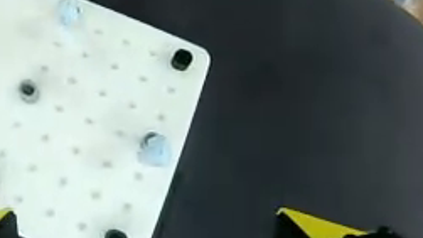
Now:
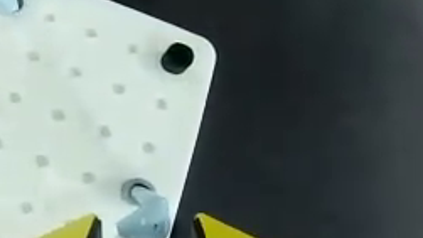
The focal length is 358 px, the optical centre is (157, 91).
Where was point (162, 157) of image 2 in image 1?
[169, 124]
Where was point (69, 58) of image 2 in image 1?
[110, 57]
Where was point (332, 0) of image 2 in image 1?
[308, 23]
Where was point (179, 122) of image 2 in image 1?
[182, 101]
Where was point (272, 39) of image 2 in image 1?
[254, 51]
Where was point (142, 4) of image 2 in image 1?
[160, 24]
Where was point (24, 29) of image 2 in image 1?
[80, 38]
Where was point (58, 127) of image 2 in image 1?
[101, 100]
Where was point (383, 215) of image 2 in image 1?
[349, 190]
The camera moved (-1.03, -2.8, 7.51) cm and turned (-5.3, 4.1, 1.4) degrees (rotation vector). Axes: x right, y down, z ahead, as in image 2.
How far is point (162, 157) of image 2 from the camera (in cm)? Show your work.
Same point in image 1: (169, 124)
Lens distortion: small
Without the rotation = (169, 124) rotated by (5.3, -4.1, -1.4) degrees = (144, 91)
Disparity in y = 91 − 157 = -66 px
Pixels from centre = 91 − 91 = 0 px
Depth = (focal length × move down − pixels from centre × move ahead) / disparity = (358 × (-2.8) − 0 × 7.51) / (-66) = (-1002.4 − 0) / (-66) = -1002.4 / (-66) = 15.2 cm
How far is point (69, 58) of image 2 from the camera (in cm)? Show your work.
Same point in image 1: (110, 57)
Lens distortion: small
Without the rotation = (110, 57) rotated by (5.3, -4.1, -1.4) degrees = (82, 24)
Disparity in y = 24 − 58 = -34 px
Pixels from centre = 24 − 91 = -67 px
Depth = (focal length × move down − pixels from centre × move ahead) / disparity = (358 × (-2.8) − (-67) × 7.51) / (-34) = (-1002.4 − (-503.17)) / (-34) = -499.23 / (-34) = 14.7 cm
